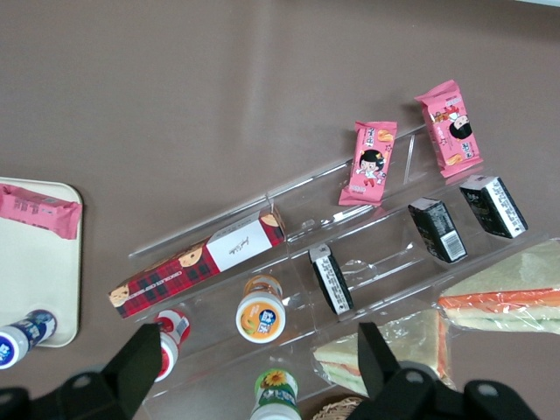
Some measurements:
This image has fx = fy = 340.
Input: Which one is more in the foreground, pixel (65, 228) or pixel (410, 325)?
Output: pixel (410, 325)
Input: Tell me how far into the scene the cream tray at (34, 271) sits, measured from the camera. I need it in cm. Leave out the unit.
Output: 53.5
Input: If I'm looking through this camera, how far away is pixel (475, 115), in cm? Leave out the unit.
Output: 51.2
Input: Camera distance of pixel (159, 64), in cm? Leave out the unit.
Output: 50.3
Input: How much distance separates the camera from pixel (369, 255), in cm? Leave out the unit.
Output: 53.3
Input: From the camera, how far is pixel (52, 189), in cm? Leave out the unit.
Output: 51.6
